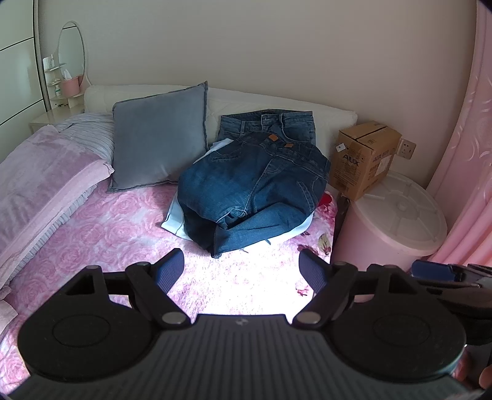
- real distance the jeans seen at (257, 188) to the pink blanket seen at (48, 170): 71.2 centimeters
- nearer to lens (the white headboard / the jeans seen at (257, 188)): the jeans
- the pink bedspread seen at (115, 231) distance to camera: 67.2 centimeters
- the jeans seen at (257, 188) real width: 47.0 centimeters
